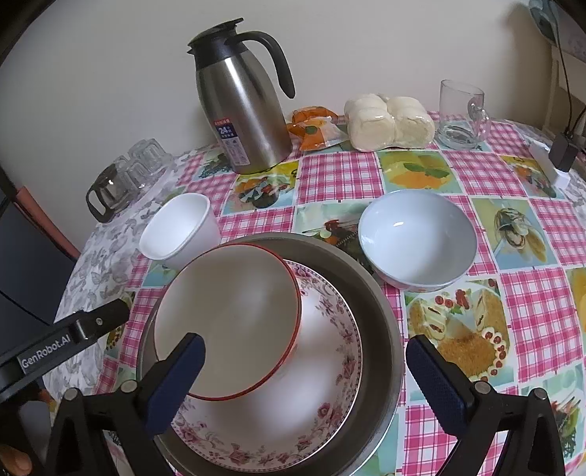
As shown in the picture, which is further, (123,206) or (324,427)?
(123,206)

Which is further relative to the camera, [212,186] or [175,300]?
[212,186]

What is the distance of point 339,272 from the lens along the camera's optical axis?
0.616 feet

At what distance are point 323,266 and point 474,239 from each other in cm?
14.2

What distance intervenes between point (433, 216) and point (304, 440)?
0.782 ft

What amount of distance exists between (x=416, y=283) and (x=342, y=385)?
12.3 cm

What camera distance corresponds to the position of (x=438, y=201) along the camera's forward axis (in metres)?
0.22

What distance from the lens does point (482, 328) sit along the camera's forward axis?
0.17 meters

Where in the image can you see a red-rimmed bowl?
(228, 313)

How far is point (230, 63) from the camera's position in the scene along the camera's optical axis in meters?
0.29

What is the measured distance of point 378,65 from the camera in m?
0.41

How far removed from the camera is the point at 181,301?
0.17 meters

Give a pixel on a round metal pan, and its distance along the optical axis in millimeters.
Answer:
(382, 321), 152 millimeters

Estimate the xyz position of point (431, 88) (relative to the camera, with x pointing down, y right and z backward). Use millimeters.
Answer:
(-359, 309, -413)

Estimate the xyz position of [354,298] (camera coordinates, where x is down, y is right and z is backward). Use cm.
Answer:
(4.4, 4.5, -17.1)

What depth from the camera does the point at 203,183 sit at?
1.493 feet

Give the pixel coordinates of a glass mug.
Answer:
[460,116]

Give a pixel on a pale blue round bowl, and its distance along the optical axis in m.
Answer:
(417,238), 0.233 m

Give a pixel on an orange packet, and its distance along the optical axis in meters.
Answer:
[315, 128], 0.389 meters

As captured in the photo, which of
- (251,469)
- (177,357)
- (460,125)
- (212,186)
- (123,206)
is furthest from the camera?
(123,206)

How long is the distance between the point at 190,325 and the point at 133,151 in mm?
625

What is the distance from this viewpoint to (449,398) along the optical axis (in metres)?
0.06

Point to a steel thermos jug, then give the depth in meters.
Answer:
[244, 116], 0.344 meters
